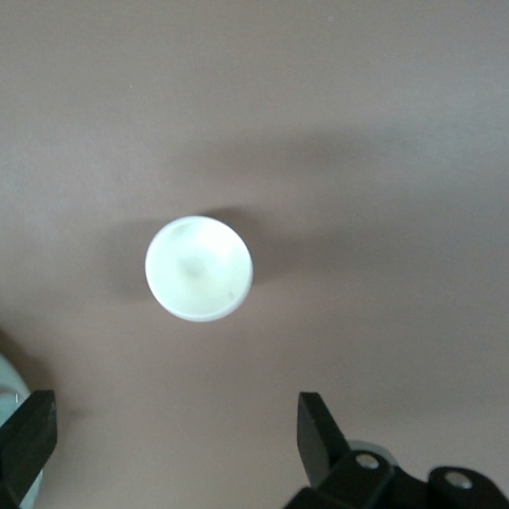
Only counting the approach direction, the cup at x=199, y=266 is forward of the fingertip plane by 13.9cm.
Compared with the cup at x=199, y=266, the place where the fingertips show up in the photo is lower.
